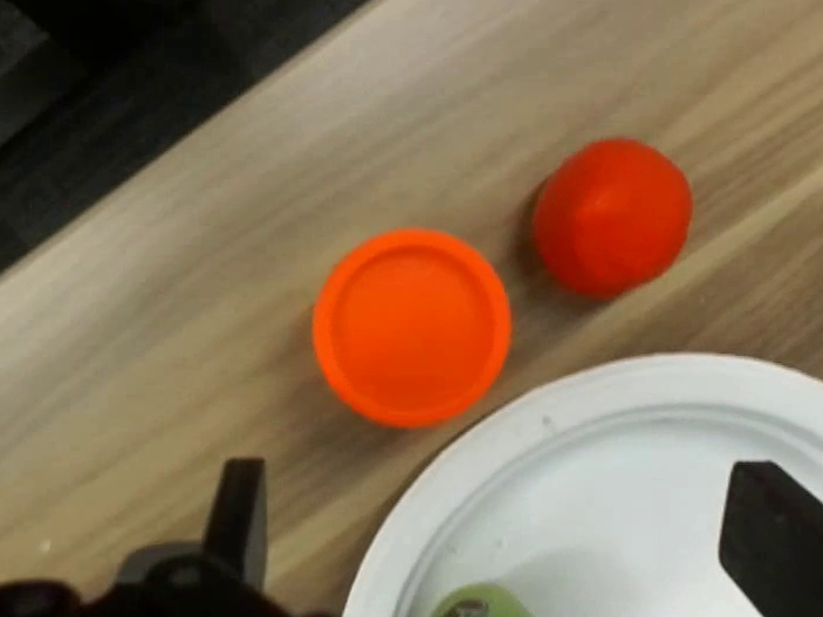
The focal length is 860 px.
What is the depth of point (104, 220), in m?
0.26
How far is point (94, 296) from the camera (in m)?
0.26
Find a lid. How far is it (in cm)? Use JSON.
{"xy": [412, 303], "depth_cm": 22.2}
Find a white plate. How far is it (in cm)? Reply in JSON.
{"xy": [563, 505], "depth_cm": 29.3}
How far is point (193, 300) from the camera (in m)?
0.27
